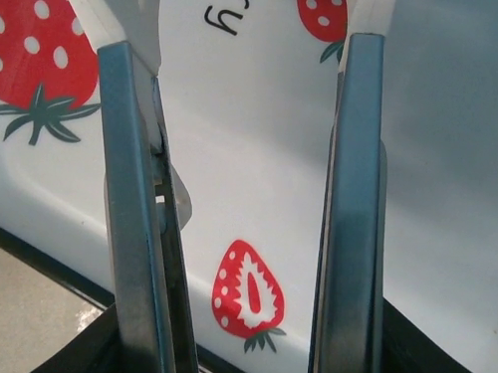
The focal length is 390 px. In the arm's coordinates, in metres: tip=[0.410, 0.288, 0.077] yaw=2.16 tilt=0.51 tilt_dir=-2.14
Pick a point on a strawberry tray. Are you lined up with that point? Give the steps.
Strawberry tray: pixel (254, 16)
Going straight down, the gripper lands at: (284, 241)
Offset right in the image ~ -0.011 m
Offset up in the image ~ 0.089 m
Image right, in the arm's axes = (cos(yaw), sin(yaw)) = (cos(2.16), sin(2.16)) = (-0.556, 0.831)
Image up, in the arm's axes = (-sin(yaw), cos(yaw)) = (-0.831, -0.556)
Move = offset right * image right + offset up * image up = -0.011 * (-0.556, 0.831) + 0.089 * (-0.831, -0.556) = (-0.068, -0.059) m
New position = tip + move = (0.410, 0.288) + (-0.068, -0.059) = (0.342, 0.229) m
Length of the move = sqrt((-0.068)**2 + (-0.059)**2) = 0.090 m
Lined up (within 0.02 m)? 0.090 >= 0.02, so no
